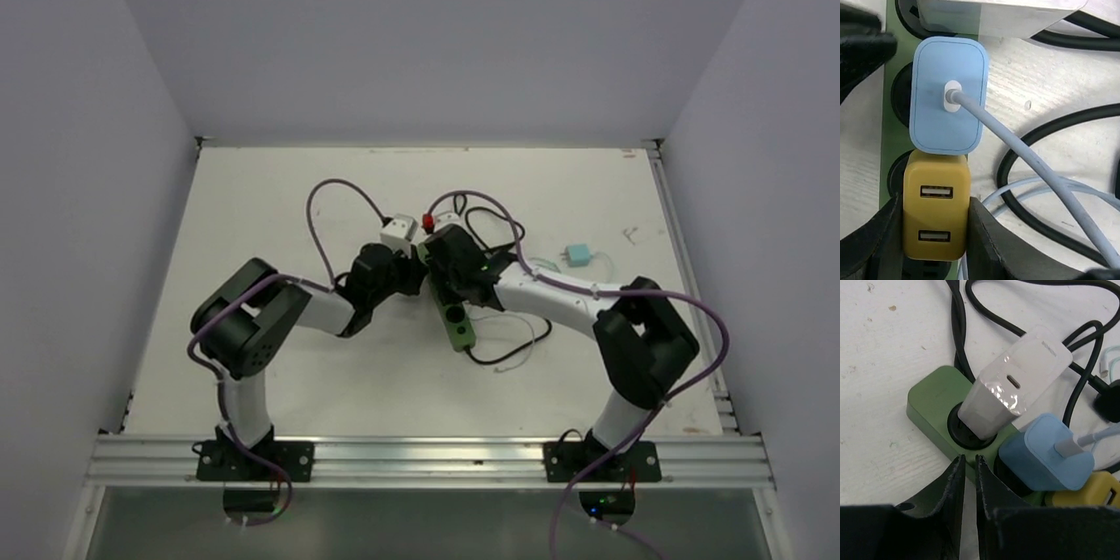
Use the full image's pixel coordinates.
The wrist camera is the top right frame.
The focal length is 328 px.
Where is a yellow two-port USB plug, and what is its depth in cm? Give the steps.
Position in the image: (934, 204)
Opposite edges: (930, 260), (939, 155)
Apparent size = sqrt((939 - 930)**2 + (260 - 155)**2) = 105 px
Actual size ~ 4.3 cm
Depth = focal length * actual size / apparent size = 328 * 4.3 / 105 = 13.4 cm
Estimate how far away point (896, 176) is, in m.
0.17
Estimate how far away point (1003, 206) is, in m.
0.21
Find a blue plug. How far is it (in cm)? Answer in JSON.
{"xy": [948, 94], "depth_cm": 11.7}
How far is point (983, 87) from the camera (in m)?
0.12
